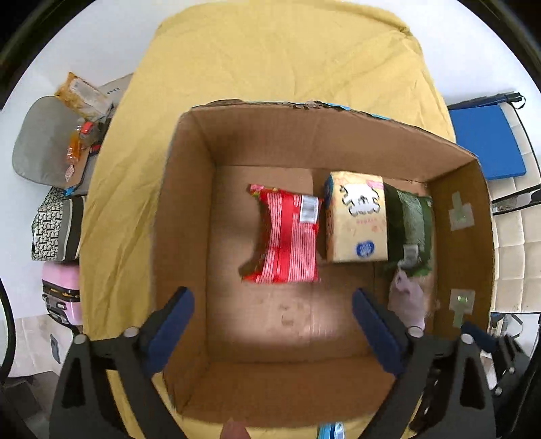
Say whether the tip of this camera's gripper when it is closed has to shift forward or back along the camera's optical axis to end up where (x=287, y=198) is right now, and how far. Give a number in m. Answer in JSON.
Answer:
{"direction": "forward", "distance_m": 0.068}

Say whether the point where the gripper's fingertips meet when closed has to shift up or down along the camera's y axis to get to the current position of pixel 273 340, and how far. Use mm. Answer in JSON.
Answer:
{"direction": "down", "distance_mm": 87}

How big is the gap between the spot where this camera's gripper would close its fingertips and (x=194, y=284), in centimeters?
8.6

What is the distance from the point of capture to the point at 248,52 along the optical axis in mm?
255

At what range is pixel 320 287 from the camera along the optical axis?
0.705 feet

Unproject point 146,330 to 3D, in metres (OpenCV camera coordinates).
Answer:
(-0.051, 0.042, 0.066)

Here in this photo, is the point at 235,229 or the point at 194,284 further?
the point at 235,229

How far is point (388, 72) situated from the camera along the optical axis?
0.254 meters

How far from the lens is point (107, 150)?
0.234 metres

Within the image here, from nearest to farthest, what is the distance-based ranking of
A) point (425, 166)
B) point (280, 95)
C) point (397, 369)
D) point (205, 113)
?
point (397, 369)
point (205, 113)
point (425, 166)
point (280, 95)

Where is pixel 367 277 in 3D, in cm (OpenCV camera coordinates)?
(11.2, 5.5, 21.8)

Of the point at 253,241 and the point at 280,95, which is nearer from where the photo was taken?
the point at 253,241

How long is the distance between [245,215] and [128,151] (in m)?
0.205

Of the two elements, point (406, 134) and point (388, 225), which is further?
point (388, 225)

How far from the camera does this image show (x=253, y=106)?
0.137 meters

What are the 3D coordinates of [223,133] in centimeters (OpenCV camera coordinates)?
(-4.3, -8.6, 16.9)

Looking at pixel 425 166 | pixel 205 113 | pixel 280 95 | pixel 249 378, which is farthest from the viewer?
pixel 280 95

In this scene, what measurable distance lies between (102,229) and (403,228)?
373 mm

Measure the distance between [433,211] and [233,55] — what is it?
399 mm

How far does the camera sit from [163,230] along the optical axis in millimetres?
126

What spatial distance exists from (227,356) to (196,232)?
142mm

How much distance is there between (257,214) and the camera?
0.223 m

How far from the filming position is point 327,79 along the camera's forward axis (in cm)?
25.1

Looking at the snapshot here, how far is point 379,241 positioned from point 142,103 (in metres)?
0.390

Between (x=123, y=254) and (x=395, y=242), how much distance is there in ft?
1.049

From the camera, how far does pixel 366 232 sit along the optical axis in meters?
0.184

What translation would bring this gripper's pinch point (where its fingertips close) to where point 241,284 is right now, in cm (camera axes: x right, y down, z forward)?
(-3.2, 2.4, 8.2)
